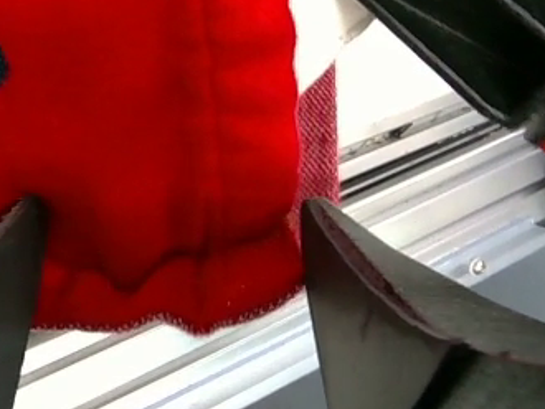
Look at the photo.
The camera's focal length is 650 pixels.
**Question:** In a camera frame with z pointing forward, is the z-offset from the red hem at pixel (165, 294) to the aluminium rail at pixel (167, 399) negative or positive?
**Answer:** positive

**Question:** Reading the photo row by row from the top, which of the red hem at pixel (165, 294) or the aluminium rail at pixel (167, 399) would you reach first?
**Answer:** the red hem

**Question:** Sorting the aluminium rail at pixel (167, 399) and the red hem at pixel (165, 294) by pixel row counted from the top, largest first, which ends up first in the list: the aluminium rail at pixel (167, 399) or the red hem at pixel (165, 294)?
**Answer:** the aluminium rail

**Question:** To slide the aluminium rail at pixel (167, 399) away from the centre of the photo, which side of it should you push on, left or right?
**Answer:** right

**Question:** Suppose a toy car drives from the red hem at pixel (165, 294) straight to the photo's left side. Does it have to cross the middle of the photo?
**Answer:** no

